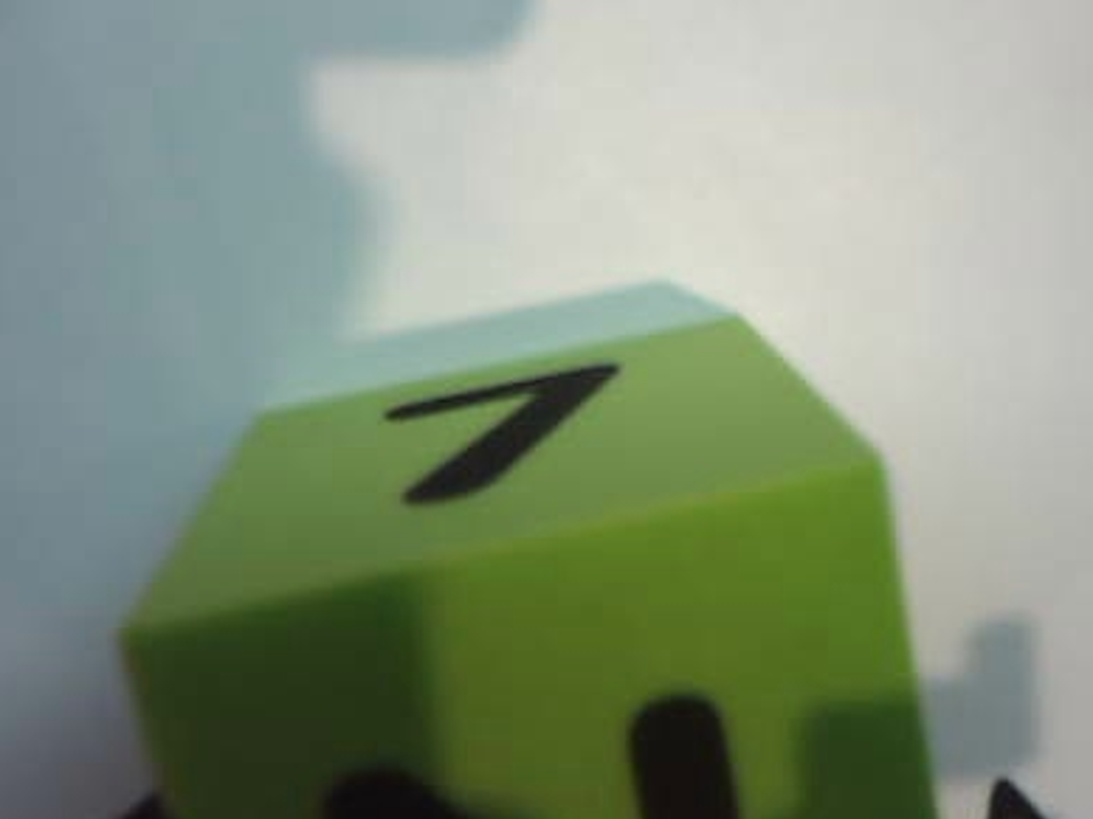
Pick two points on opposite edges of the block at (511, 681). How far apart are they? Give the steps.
Real span ≈ 4.8 cm
Opposite edges: (149, 739), (903, 619)
Apparent span = √((903 - 149)² + (739 - 619)²) = 763 px
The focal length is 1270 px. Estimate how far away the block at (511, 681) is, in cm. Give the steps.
Depth = focal length × real span / apparent span = 1270 × 4.8 / 763 = 8.0 cm
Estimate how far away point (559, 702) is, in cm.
8.4
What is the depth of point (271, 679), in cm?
8.0
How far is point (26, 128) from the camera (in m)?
0.12
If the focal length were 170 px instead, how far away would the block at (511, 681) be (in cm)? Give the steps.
Depth = focal length × real span / apparent span = 170 × 4.8 / 763 = 1.1 cm
